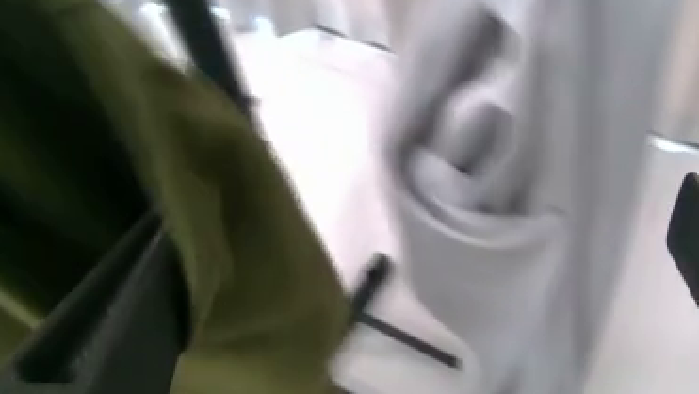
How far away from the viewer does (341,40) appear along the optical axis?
1.70 meters

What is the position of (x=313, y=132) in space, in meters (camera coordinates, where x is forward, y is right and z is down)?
(1.494, -0.086, -0.157)

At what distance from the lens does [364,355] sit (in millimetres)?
1121

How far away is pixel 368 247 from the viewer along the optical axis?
126.5cm

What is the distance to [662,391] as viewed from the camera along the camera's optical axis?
3.202 feet

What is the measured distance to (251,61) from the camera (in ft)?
5.56

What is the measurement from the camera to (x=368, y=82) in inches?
62.42

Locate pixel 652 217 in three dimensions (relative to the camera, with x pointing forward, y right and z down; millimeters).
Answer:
(1195, 622, 42)

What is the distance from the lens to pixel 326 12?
1.64m

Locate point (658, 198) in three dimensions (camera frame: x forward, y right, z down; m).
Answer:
(1.221, 0.648, 0.003)

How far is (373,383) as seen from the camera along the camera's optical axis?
108.5 cm

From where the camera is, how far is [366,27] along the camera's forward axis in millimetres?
1583
